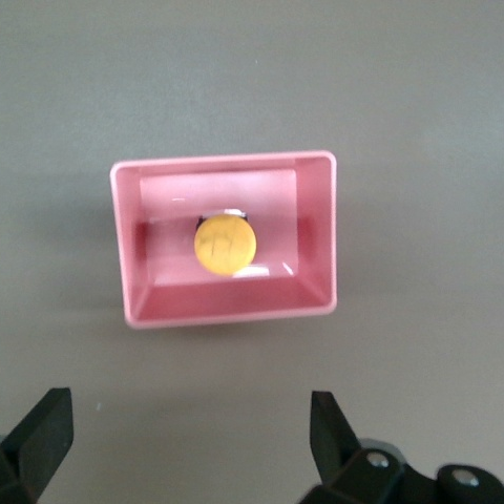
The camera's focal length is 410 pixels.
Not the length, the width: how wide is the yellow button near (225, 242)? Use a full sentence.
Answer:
A grasp on the yellow button near (225, 242) requires a jaw opening of about 3.8 centimeters.
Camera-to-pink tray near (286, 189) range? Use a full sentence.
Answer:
From the lens, the pink tray near (286, 189) is about 32.9 centimeters away.
